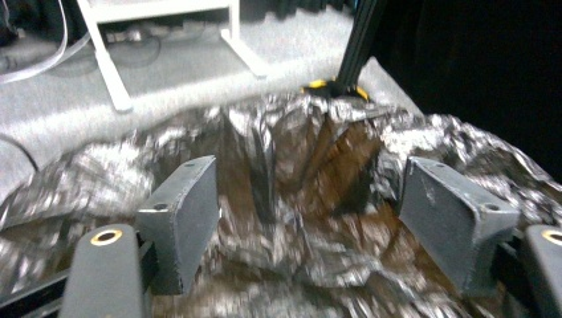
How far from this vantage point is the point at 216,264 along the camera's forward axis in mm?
144

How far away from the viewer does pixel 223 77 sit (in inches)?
61.79

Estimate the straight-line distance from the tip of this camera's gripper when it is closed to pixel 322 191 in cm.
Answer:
6.4

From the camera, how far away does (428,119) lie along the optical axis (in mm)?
147

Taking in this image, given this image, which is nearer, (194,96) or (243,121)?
(243,121)

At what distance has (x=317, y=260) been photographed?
15.0 centimetres

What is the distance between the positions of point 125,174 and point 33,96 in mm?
1637

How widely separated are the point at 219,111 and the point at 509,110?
47.35 inches

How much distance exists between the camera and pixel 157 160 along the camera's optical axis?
125 millimetres

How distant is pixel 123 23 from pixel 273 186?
6.625 feet

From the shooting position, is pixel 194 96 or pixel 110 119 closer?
pixel 110 119

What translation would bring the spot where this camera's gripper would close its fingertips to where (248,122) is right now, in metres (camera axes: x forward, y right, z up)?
(0.030, -0.026, 0.026)

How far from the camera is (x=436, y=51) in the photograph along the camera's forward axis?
120.1 cm

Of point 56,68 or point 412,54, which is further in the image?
point 56,68

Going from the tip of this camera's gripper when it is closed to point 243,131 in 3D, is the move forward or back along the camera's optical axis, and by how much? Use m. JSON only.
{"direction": "forward", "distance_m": 0.030}

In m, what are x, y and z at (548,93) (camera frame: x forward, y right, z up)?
(0.882, 0.823, 0.204)

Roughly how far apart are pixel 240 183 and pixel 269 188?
1.6cm

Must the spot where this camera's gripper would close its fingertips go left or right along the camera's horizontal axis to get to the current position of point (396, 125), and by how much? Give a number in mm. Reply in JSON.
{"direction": "right", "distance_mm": 51}

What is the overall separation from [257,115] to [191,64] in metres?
1.624

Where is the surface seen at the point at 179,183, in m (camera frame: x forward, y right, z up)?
(0.080, -0.028, -0.007)

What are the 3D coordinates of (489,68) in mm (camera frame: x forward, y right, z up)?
(1019, 745, 326)

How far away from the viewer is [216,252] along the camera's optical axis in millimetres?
146

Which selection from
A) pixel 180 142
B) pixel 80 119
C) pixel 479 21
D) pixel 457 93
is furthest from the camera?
pixel 80 119

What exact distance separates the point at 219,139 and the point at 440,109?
1367 mm

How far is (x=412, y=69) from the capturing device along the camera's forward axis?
1.351 m

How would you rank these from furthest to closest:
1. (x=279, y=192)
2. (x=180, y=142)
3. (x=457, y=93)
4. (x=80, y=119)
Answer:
(x=80, y=119) → (x=457, y=93) → (x=279, y=192) → (x=180, y=142)

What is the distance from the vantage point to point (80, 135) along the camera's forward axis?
47.41 inches
